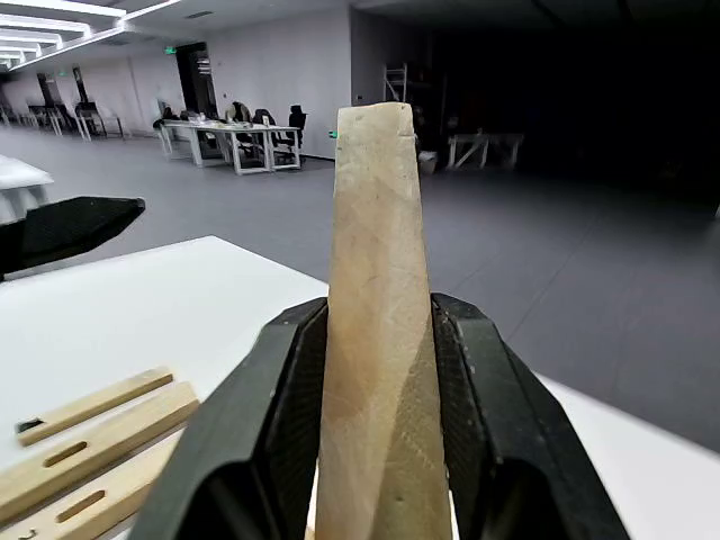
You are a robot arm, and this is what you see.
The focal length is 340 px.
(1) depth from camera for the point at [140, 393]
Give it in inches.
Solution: 15.7 inches
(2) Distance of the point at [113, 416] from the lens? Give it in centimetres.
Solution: 36.8 centimetres
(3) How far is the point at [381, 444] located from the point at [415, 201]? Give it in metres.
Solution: 0.069 metres
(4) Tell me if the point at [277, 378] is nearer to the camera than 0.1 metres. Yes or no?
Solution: yes
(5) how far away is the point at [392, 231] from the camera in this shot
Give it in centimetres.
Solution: 10.1 centimetres
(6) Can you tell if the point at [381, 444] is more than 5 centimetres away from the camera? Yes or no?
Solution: yes
